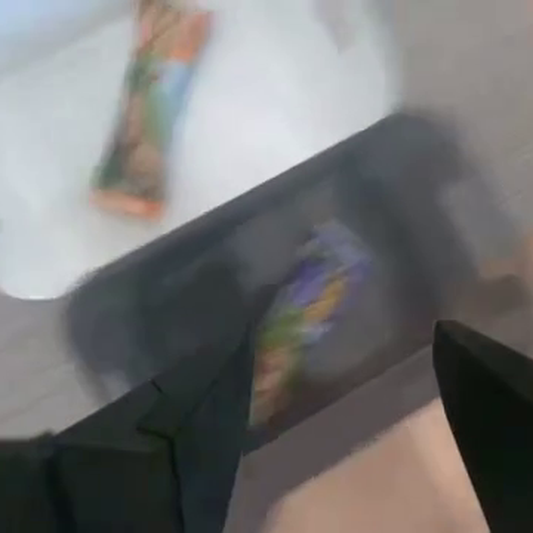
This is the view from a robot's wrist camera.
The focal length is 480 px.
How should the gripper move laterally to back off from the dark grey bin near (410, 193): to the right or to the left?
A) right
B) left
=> B) left
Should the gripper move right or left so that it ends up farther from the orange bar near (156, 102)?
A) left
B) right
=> B) right
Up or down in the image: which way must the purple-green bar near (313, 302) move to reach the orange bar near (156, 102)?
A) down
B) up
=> B) up
